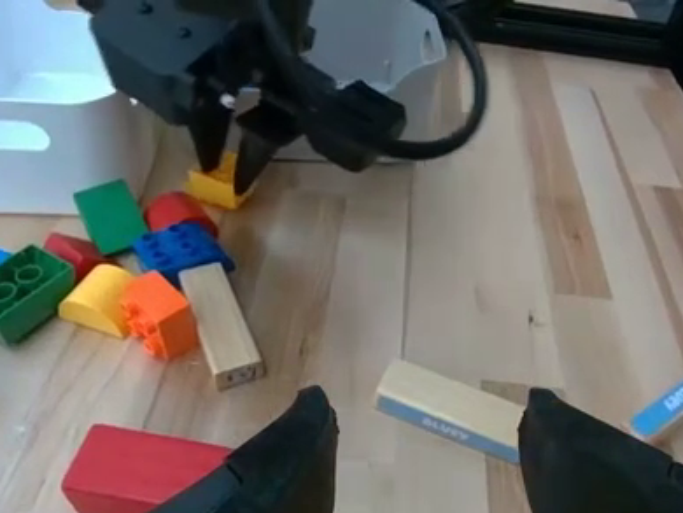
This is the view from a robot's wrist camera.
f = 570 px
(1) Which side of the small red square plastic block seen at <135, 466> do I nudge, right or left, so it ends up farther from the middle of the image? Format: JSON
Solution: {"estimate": "right"}
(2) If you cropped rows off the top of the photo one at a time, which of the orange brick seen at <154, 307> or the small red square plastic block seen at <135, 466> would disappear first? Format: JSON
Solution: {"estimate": "the orange brick"}
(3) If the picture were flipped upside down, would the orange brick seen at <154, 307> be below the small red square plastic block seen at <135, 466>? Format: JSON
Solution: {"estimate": "yes"}
